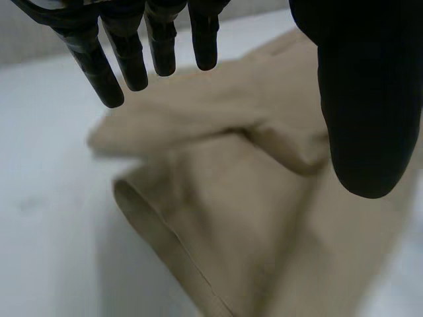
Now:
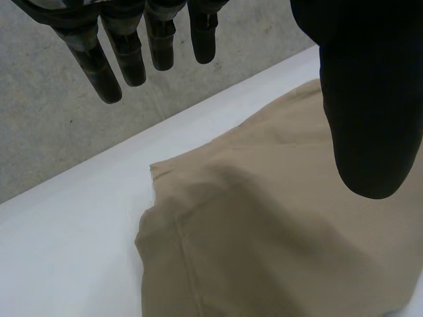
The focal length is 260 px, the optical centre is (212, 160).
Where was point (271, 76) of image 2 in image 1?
[275, 22]
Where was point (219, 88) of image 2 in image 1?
[224, 16]
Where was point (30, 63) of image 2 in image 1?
out of view
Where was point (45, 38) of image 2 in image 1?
out of view
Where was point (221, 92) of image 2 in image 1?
[225, 21]
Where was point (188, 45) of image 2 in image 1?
out of view
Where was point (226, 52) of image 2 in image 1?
out of view
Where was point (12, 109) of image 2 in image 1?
out of view
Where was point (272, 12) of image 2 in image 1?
out of view
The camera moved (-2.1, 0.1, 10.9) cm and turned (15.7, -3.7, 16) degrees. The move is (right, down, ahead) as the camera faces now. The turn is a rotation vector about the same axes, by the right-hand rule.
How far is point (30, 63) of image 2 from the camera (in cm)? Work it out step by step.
Match in image 1: out of view, so can't triangulate
Depth ≈ 55.7 cm
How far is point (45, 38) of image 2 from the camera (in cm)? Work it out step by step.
Match in image 1: out of view, so can't triangulate
Depth ≈ 56.0 cm
